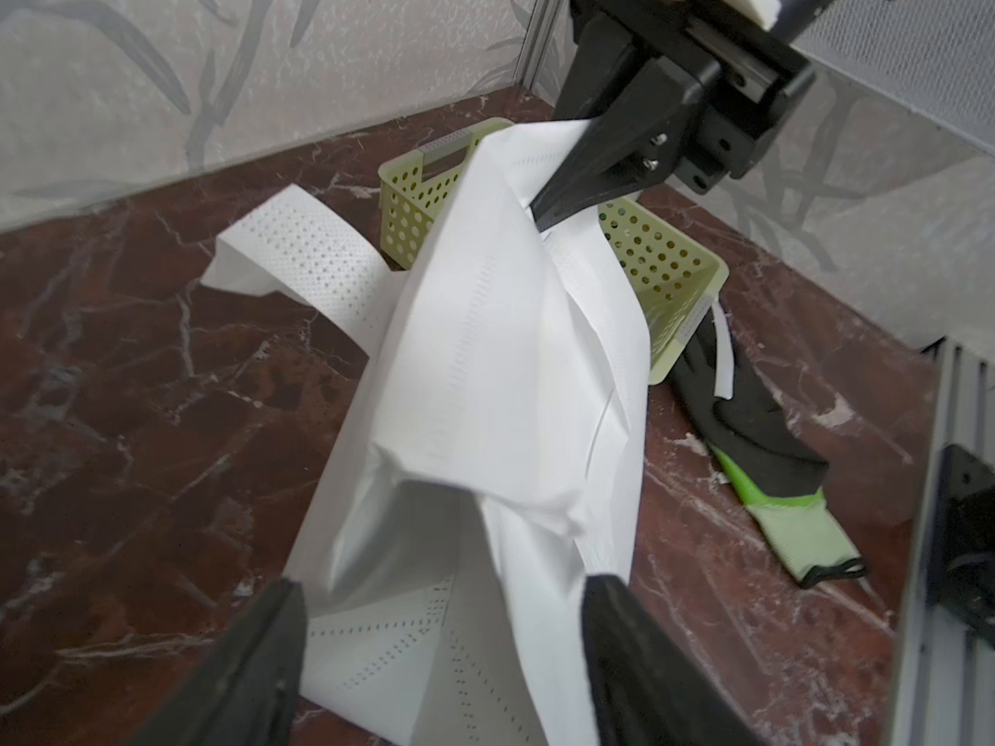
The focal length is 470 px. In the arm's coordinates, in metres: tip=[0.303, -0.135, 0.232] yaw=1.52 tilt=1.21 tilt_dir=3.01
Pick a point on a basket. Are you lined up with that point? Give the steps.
Basket: at (404, 202)
Spot straight below the gripper: (363, 712)
Gap right in the image ≈ -0.002 m
Gap up in the image ≈ 0.340 m
Image right, in the arm's axes = (cos(yaw), sin(yaw)) = (cos(1.52), sin(1.52)) = (0.051, 0.999)
Image up, in the arm's axes = (-sin(yaw), cos(yaw)) = (-0.999, 0.051)
Move = gap right · image right + gap up · image up = -0.002 · (0.051, 0.999) + 0.340 · (-0.999, 0.051) = (-0.340, 0.015) m
Target = tip + move = (0.303, -0.135) + (-0.340, 0.015) = (-0.037, -0.120) m
Length of the move = √((-0.340)² + 0.015²) = 0.340 m
Lined up (within 0.02 m)? 0.340 ≥ 0.02, so no
